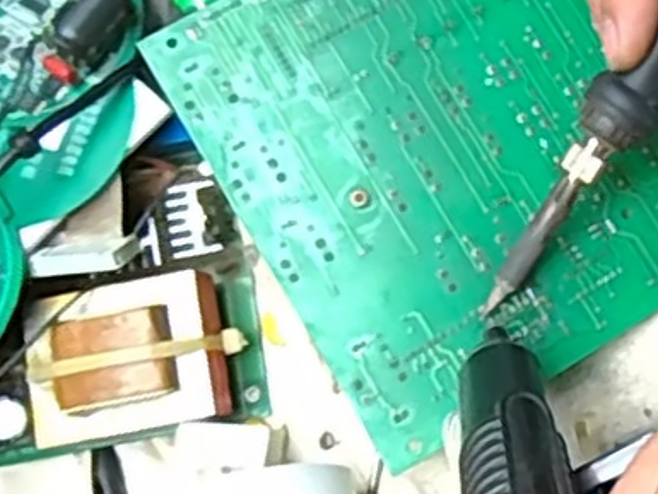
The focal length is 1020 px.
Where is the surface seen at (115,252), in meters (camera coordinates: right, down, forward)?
(-0.065, 0.001, 0.344)

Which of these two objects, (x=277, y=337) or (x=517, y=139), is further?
(x=277, y=337)

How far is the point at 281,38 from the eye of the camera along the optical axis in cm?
34.0

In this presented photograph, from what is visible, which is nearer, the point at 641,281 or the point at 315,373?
the point at 641,281

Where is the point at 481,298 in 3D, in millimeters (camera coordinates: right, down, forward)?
(48, 16, 320)

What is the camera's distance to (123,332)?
1.127 ft

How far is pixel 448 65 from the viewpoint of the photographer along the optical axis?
332 mm

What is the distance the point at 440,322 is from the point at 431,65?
0.274 ft

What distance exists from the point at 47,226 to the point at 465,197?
133 mm

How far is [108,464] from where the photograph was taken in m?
0.379

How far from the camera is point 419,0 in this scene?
1.104 feet

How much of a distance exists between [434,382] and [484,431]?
0.068m

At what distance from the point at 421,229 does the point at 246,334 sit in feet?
0.271

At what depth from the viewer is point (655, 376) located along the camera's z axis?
0.315m

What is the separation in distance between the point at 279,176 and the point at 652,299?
0.409 ft

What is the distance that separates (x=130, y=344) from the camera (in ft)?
1.126

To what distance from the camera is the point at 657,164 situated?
319 mm

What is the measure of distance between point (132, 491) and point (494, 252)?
0.502 feet

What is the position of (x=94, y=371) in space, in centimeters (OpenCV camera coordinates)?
(-7.1, 3.9, 34.4)

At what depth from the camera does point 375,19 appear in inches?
13.27
